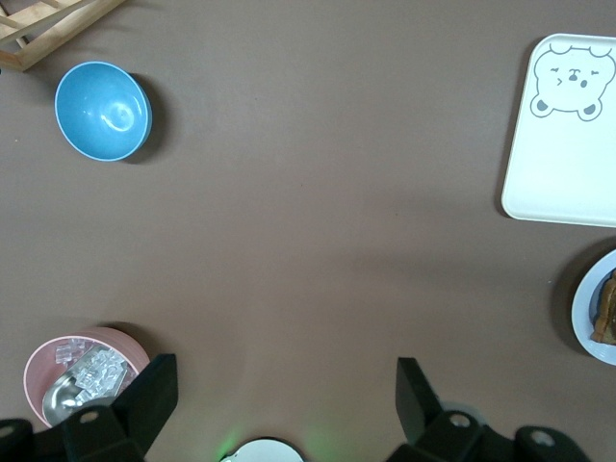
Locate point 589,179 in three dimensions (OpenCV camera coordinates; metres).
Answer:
(0.430, -0.086, 0.571)

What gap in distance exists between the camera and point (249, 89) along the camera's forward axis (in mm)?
560

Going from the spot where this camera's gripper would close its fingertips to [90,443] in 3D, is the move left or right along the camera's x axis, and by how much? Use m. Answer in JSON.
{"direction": "left", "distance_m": 0.047}

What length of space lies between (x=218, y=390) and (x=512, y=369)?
1.730ft

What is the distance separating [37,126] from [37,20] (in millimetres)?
156

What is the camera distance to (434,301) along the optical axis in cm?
62.8

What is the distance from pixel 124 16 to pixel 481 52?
52.4 centimetres

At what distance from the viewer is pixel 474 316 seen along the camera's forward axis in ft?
2.072

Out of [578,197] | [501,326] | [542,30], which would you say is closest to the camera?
[542,30]

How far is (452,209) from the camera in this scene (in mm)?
591

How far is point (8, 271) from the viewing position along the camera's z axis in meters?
0.643

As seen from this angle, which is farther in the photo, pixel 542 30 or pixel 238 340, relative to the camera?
pixel 238 340

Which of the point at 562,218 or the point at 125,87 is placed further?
the point at 562,218

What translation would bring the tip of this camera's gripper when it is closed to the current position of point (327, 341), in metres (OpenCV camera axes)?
(0.039, 0.123, 0.487)

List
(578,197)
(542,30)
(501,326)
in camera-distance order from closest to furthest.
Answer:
1. (542,30)
2. (578,197)
3. (501,326)

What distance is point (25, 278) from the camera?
645 millimetres

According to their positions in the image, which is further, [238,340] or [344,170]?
[238,340]

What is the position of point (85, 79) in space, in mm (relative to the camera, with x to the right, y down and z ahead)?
(-326, -225, 533)

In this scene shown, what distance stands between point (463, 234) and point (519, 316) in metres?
0.178

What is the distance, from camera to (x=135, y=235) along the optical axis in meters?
0.620

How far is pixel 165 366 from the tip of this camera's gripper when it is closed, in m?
0.052

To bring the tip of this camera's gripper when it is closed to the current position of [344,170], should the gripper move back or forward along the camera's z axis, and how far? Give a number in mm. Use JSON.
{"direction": "forward", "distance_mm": 419}

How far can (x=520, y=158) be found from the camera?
56.7 centimetres

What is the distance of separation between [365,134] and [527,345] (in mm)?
457

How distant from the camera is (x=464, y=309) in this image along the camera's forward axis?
24.78 inches

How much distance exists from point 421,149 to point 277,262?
29.0cm

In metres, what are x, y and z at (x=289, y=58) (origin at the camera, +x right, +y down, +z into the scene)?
(-0.032, -0.261, 0.548)
